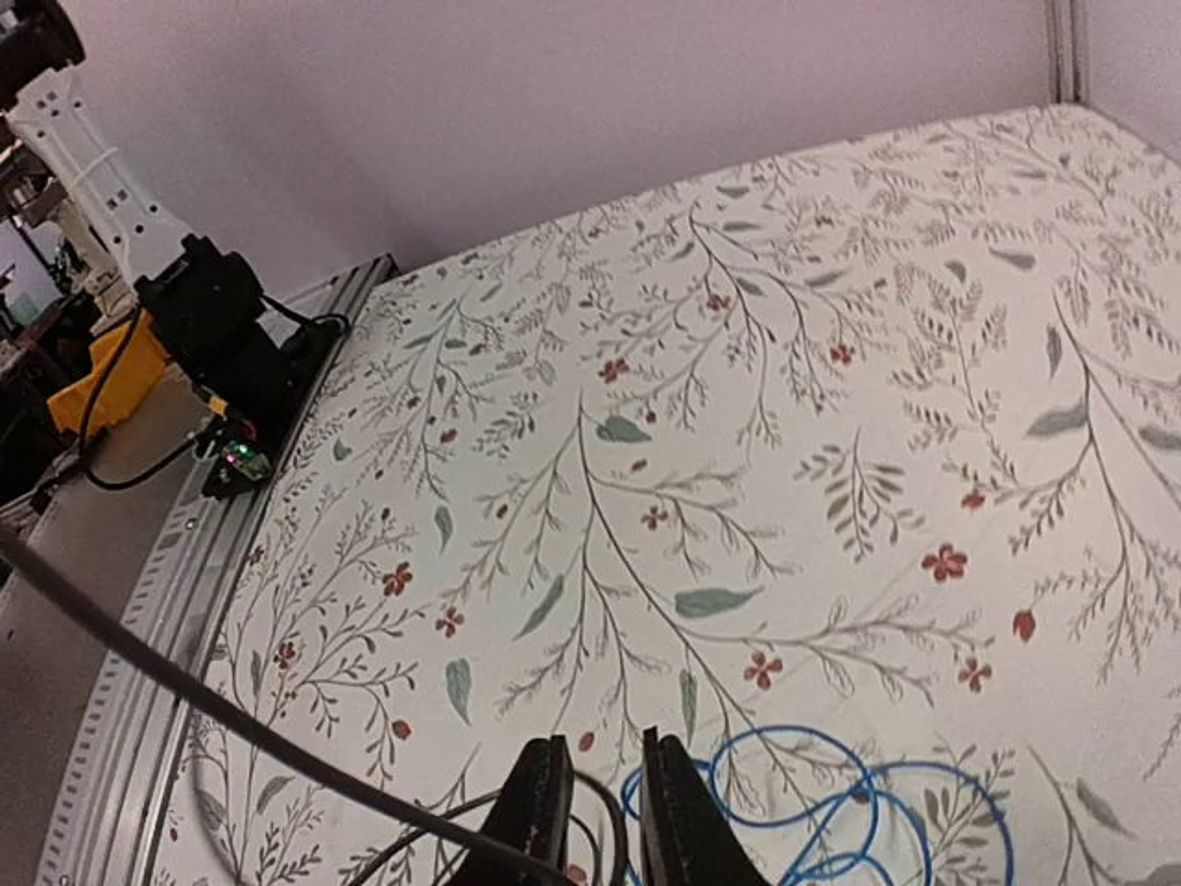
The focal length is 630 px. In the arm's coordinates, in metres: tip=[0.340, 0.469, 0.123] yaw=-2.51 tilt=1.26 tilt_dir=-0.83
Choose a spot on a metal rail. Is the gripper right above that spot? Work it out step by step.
Metal rail: at (113, 798)
Going straight down, the gripper lands at: (717, 848)
Gap right in the image ≈ -0.344 m
Gap up in the image ≈ 0.009 m
Image right, in the arm's axes = (cos(yaw), sin(yaw)) = (cos(-2.51), sin(-2.51)) = (-0.807, -0.590)
Image up, in the arm's axes = (-sin(yaw), cos(yaw)) = (0.590, -0.807)
Move = gap right · image right + gap up · image up = -0.344 · (-0.807, -0.590) + 0.009 · (0.590, -0.807) = (0.283, 0.196) m
New position = tip + move = (0.340, 0.469) + (0.283, 0.196) = (0.623, 0.665) m
Distance to move = √(0.283² + 0.196²) = 0.344 m
Lined up (within 0.02 m)? 0.344 ≥ 0.02, so no
